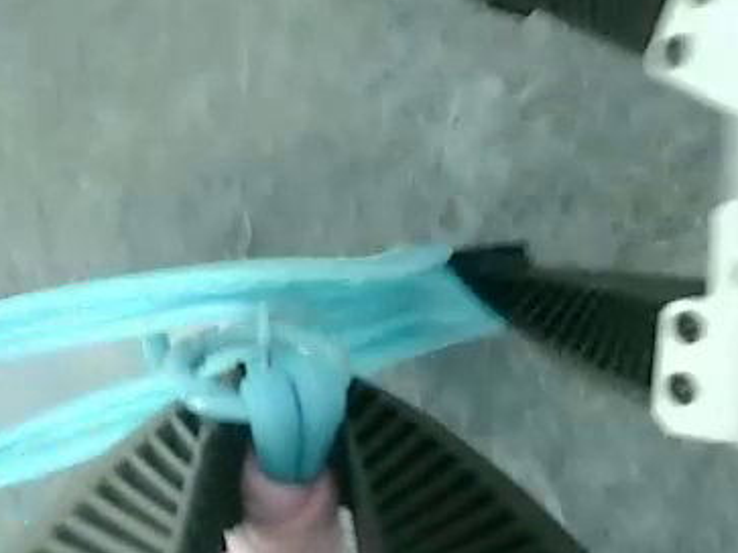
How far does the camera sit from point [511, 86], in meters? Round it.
0.34 meters.
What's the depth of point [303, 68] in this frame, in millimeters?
367 millimeters.
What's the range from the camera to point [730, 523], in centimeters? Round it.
30 centimeters.
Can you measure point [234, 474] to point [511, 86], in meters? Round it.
0.26 meters.
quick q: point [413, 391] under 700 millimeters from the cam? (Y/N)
Y.
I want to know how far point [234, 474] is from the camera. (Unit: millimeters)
117 millimeters.
